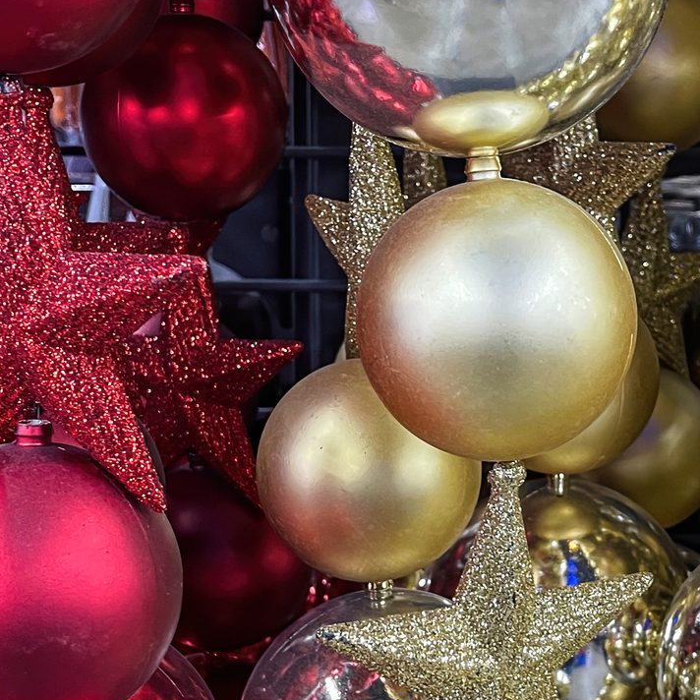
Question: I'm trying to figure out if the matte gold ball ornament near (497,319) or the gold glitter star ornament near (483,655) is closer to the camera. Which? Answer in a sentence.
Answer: The matte gold ball ornament is closest.

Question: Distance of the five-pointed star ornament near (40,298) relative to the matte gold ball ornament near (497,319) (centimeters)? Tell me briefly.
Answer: ~15.6 cm

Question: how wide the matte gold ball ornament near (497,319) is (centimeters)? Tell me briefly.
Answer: 7.5 cm or so.

